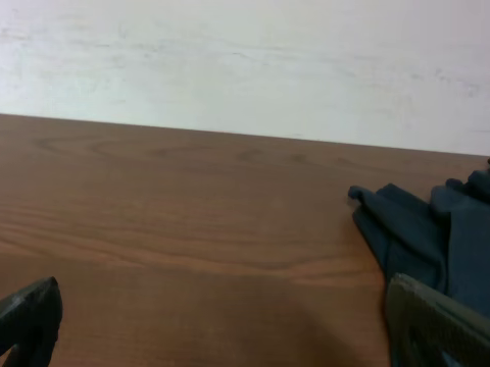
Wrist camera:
Operator: In the direction the gripper is pointing, how far off is the cloth at (467, 241)?
Options: 12.1 cm | 7.2 cm | 20.5 cm | 34.5 cm
Robot: 20.5 cm
Operator: From the jaws, how far left or right is the cloth at (467, 241)?
Options: 24.6 cm to the right | 24.6 cm to the left
Robot: 24.6 cm to the right
